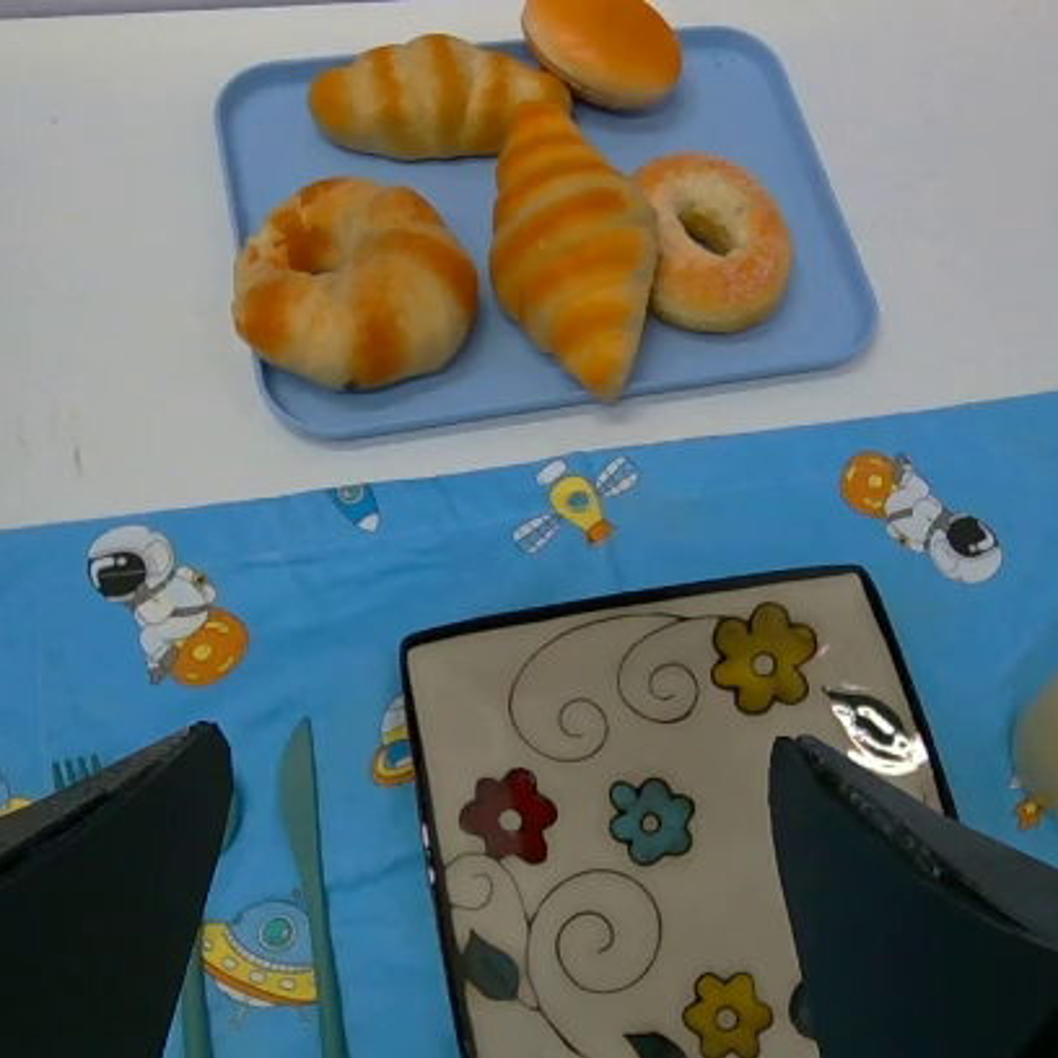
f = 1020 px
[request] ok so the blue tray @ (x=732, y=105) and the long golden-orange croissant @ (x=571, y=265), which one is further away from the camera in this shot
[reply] The blue tray
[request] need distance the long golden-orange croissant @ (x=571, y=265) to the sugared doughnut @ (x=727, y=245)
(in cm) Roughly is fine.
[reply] 10cm
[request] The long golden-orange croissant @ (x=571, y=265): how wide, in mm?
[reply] 73mm
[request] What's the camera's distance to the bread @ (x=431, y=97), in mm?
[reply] 496mm
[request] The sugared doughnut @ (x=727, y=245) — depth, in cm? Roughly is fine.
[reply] 49cm
